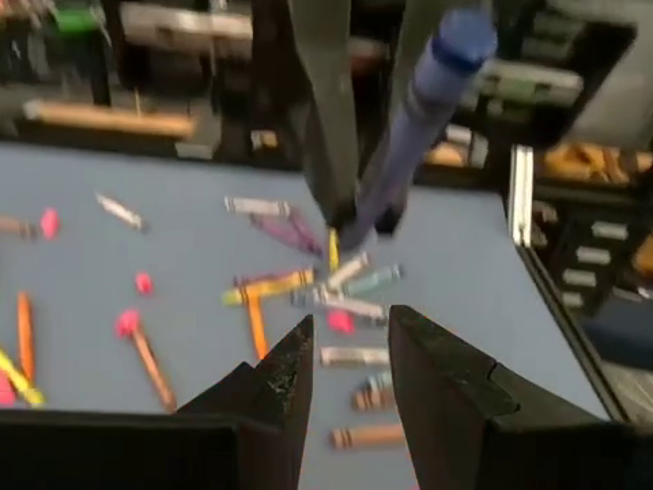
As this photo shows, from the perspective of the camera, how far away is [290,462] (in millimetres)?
67

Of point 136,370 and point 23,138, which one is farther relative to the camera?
point 23,138

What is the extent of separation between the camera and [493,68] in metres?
0.167

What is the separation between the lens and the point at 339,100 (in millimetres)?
124

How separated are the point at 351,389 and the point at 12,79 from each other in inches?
151.73

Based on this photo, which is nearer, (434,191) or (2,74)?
(434,191)

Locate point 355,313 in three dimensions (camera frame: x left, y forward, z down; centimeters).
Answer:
(-2.5, 39.6, 6.2)

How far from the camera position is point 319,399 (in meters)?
0.321

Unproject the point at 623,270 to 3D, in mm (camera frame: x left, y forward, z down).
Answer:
(-438, 673, 37)

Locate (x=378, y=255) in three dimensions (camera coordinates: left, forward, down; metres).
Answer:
(-0.056, 0.481, 0.011)

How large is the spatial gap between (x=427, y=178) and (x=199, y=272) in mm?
353

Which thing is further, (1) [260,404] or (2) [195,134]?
(2) [195,134]

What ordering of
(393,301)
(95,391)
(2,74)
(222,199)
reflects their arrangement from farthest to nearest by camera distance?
(2,74)
(222,199)
(393,301)
(95,391)

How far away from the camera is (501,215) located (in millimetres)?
586

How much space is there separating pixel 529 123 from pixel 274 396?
169 mm

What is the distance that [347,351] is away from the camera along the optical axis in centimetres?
35.7

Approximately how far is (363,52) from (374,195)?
7.7cm

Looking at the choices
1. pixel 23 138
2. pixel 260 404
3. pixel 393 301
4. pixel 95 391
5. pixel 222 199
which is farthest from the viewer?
pixel 23 138

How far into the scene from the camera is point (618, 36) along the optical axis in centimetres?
15.9

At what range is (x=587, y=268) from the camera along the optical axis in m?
0.675

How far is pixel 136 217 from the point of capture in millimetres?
480

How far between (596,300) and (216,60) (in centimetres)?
73.0

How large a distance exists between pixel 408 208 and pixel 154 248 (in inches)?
12.35
